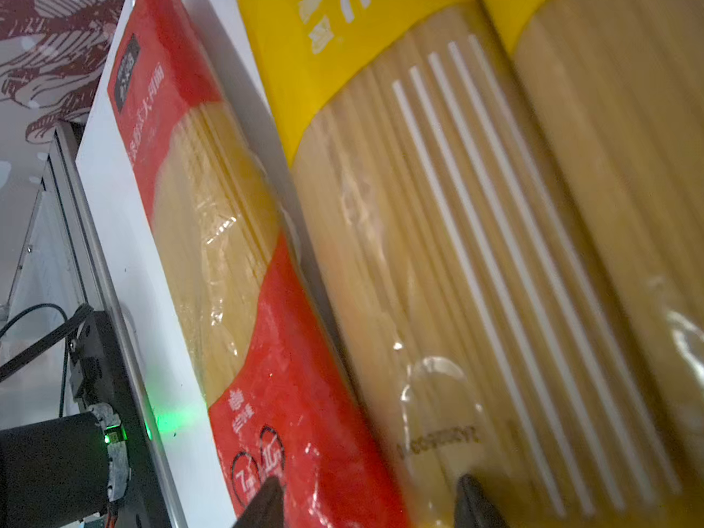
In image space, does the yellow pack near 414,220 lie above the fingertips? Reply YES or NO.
YES.
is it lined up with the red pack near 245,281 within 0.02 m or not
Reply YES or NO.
NO.
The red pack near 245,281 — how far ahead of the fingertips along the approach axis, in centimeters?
6.2 cm.
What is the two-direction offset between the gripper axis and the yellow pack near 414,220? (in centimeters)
Right 1.4 cm; up 5.8 cm.
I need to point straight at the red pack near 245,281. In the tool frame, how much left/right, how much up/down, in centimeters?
Left 4.5 cm; up 2.7 cm.
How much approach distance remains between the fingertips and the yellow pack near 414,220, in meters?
0.035 m.
